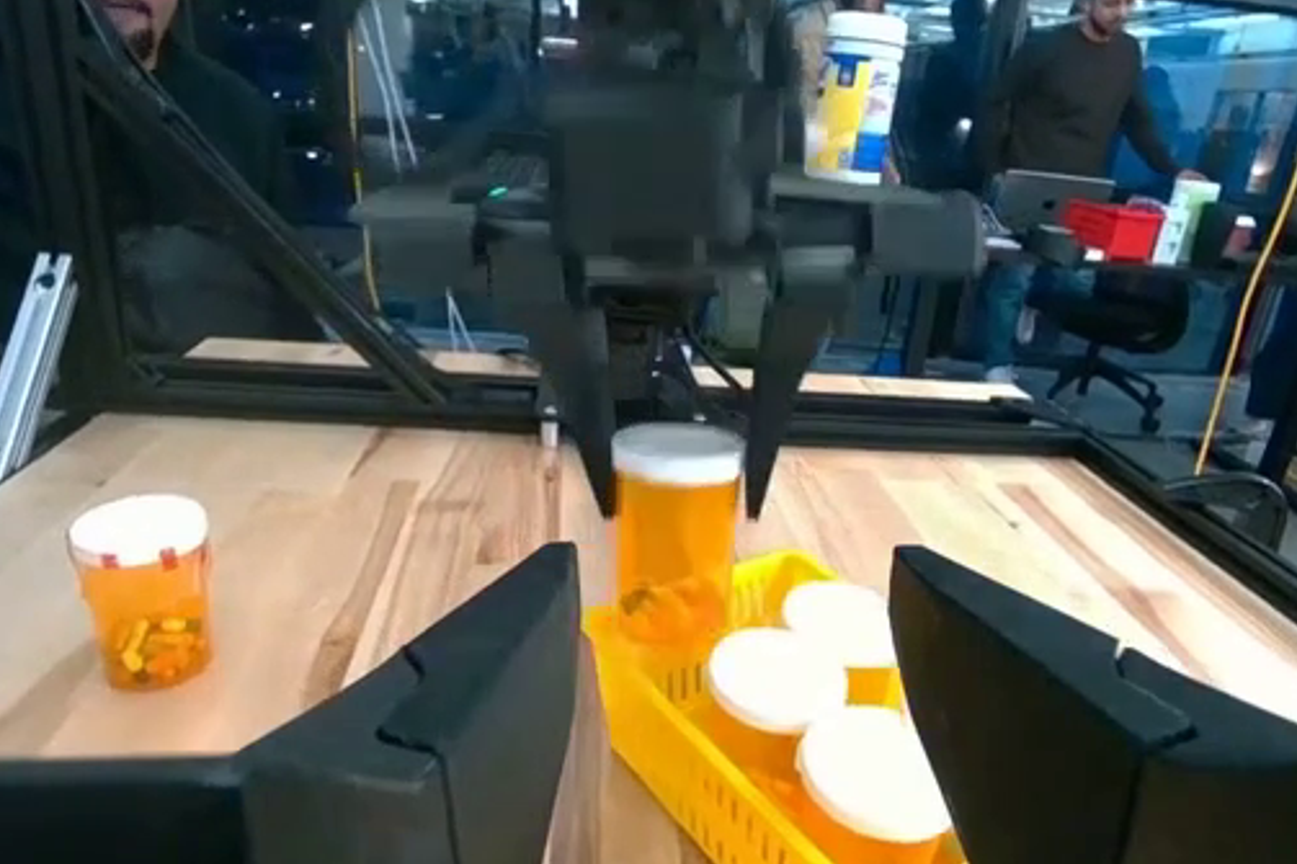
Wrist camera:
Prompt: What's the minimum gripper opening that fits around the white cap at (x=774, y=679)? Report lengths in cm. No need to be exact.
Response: The white cap at (x=774, y=679): about 4 cm.

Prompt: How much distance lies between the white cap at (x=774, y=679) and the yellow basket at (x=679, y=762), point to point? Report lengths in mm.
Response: ~41 mm

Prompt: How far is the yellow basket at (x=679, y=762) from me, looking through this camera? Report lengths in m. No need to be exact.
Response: Depth: 0.27 m.

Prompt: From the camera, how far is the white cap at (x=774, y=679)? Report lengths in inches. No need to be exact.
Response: 11 in.

